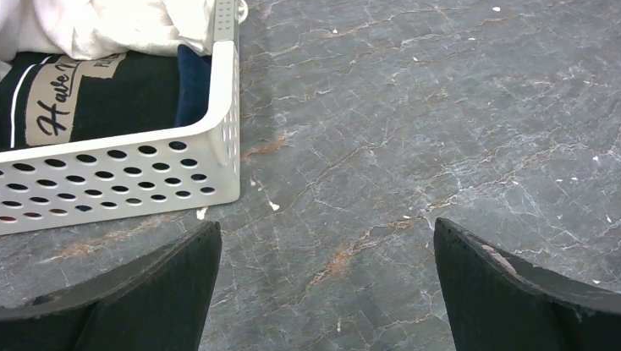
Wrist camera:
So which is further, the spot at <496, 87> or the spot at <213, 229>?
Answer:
spot at <496, 87>
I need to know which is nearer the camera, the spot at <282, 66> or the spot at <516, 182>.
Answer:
spot at <516, 182>
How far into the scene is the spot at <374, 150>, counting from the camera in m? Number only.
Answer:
0.260
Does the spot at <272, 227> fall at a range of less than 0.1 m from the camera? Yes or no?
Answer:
No
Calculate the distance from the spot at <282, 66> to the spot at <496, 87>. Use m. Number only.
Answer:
0.177
